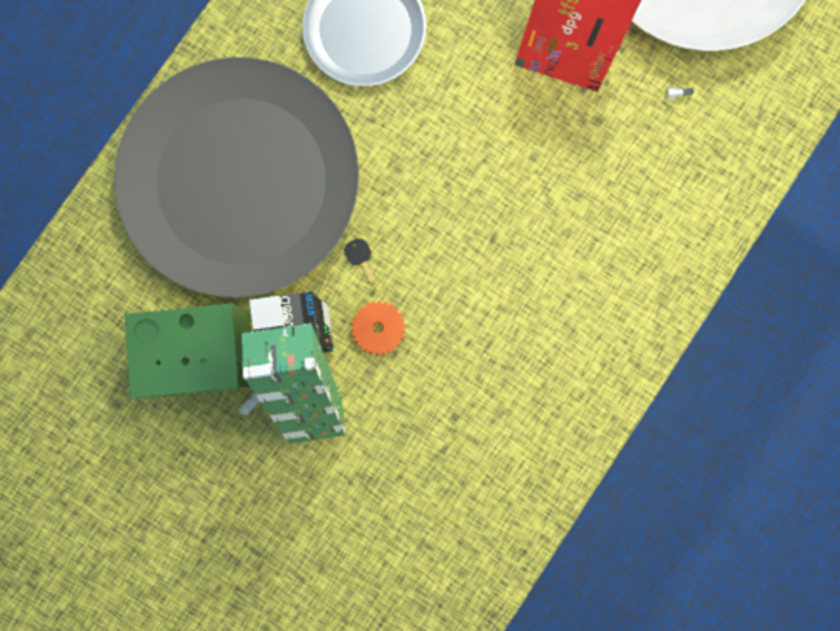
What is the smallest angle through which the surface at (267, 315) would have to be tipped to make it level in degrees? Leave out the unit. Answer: 0
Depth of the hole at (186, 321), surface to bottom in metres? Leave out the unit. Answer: 0.009
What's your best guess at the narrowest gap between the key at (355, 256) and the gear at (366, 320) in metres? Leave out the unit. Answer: 0.021
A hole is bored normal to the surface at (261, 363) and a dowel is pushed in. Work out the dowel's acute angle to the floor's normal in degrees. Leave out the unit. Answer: 22
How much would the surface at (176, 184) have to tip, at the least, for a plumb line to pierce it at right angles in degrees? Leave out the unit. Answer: 0
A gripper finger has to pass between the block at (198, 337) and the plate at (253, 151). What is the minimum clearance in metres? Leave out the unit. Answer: 0.012
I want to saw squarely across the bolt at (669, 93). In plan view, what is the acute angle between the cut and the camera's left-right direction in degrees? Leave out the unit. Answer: 84
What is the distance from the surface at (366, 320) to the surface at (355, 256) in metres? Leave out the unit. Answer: 0.070
